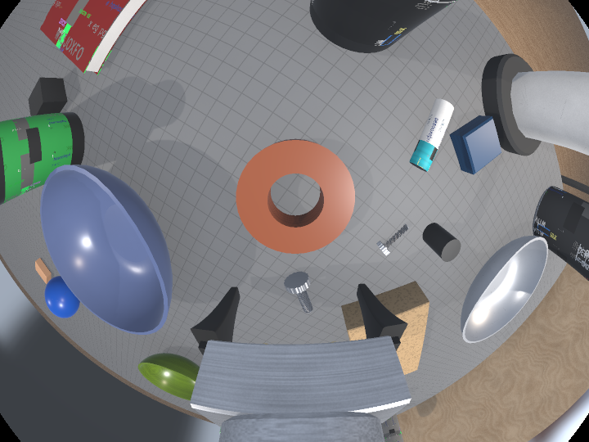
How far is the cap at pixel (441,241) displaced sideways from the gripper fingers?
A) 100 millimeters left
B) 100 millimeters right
B) 100 millimeters right

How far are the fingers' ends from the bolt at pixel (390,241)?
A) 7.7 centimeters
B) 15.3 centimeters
A) 7.7 centimeters

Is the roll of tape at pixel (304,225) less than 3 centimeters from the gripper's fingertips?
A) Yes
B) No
B) No

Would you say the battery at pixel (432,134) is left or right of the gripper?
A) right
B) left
A) right

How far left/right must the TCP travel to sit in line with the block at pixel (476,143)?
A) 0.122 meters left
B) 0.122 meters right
B) 0.122 meters right

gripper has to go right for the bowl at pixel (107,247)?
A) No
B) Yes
A) No

